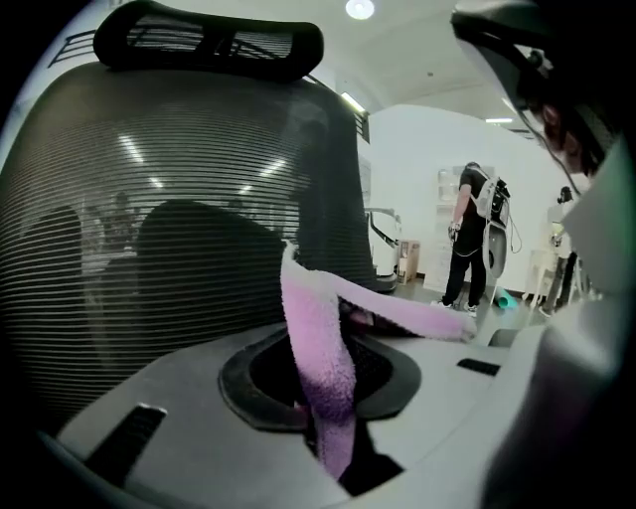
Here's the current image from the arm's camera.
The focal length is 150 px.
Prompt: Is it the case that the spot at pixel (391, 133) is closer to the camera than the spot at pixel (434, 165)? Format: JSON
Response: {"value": false}

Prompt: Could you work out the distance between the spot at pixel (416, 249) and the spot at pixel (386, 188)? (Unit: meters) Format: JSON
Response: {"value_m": 1.19}

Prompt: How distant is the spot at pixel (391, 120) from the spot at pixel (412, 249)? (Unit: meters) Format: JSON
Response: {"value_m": 2.48}

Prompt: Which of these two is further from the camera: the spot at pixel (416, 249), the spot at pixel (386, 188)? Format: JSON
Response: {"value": "spot at pixel (386, 188)"}

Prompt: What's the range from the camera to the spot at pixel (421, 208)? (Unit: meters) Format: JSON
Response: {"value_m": 1.98}

